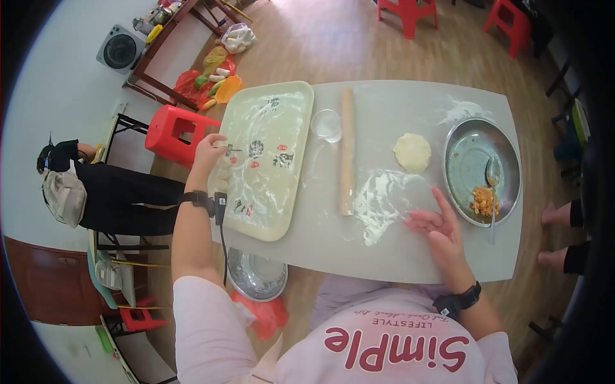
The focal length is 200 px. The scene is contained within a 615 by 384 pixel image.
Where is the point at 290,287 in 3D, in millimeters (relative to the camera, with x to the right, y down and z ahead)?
(-32, 504, 879)

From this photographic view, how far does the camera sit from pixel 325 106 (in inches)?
16.21

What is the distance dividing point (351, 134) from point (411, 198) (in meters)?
0.175

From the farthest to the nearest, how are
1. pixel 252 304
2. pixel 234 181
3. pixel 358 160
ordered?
pixel 252 304, pixel 234 181, pixel 358 160

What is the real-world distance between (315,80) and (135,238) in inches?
81.18

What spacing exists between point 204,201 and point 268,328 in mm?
814

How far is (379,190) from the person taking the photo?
35.8 centimetres

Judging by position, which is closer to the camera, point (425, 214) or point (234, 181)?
point (425, 214)

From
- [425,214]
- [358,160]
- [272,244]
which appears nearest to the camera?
[425,214]

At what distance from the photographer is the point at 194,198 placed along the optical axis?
352 mm

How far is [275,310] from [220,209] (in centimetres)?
74.1

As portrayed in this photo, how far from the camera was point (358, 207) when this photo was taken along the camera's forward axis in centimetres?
37.1

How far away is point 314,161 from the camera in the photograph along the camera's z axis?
1.386ft

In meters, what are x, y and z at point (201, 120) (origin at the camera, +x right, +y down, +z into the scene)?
(-0.575, -0.395, 1.032)

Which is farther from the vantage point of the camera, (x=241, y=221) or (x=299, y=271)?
(x=299, y=271)

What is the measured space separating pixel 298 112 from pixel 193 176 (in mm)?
285

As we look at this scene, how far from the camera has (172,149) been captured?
0.904 metres

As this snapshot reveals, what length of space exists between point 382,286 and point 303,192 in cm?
30.3

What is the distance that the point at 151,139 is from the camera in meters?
0.902

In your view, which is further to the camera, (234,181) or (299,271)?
(299,271)

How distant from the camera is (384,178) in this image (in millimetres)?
356

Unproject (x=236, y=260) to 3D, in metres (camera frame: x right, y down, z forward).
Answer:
(-0.324, 0.401, 0.972)

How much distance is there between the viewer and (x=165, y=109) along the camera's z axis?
0.890 metres
